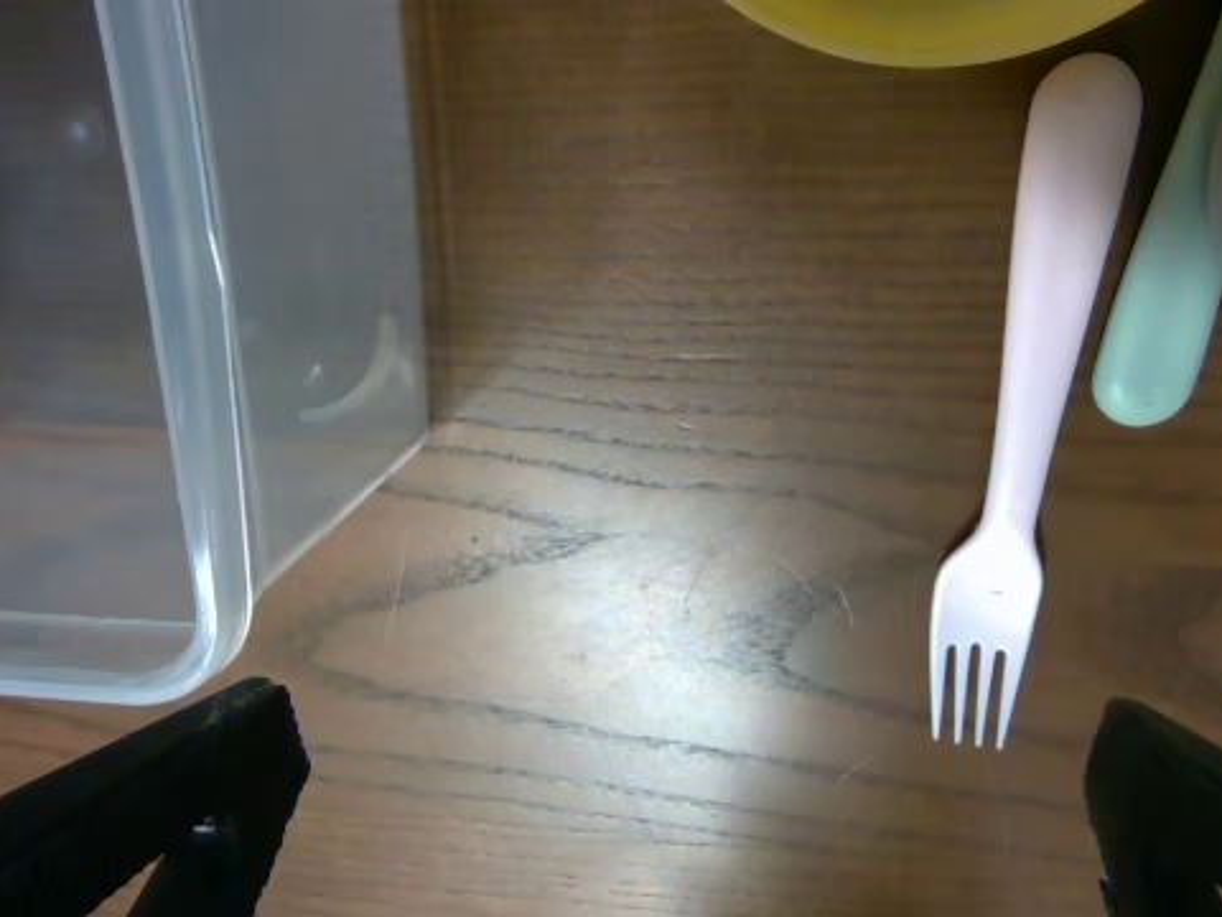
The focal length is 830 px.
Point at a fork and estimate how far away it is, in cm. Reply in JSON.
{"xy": [1088, 98], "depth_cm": 16.5}
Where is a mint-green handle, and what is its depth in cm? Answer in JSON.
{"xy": [1162, 317], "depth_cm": 17.5}
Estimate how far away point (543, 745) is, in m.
0.243
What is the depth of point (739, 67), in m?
0.180
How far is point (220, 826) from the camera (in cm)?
8.3
